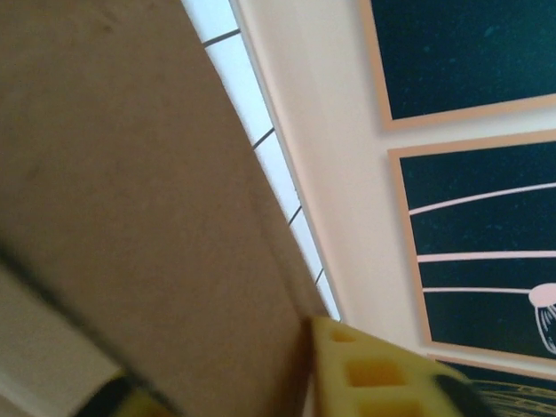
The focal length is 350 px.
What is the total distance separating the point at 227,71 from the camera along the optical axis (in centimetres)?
31.3

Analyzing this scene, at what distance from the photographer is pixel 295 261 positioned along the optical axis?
3.73 inches

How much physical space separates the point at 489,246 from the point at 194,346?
0.417 m

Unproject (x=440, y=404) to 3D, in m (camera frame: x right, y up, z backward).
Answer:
(0.026, -0.032, -0.056)

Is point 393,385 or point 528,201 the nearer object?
point 393,385

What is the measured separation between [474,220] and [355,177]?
0.453ft

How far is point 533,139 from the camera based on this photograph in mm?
316

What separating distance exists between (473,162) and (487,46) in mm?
108

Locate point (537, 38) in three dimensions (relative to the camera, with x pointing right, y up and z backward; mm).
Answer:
(205, 134, -276)

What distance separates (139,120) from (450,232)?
410mm

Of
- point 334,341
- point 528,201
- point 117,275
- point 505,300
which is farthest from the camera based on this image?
point 505,300

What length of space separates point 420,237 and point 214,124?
1.306ft

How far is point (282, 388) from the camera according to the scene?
78 mm

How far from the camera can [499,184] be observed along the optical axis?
13.82 inches

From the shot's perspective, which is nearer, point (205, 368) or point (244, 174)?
point (205, 368)

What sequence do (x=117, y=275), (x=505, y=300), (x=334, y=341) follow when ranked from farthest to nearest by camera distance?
(x=505, y=300) > (x=334, y=341) > (x=117, y=275)

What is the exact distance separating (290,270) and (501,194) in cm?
34.8

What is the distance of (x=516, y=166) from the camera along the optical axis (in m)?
0.335

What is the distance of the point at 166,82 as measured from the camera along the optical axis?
0.232ft

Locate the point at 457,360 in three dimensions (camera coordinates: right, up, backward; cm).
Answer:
(26.9, -22.7, -52.1)

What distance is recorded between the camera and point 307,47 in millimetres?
352

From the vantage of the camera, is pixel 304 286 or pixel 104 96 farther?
pixel 304 286

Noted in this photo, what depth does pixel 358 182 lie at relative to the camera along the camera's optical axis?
417 mm
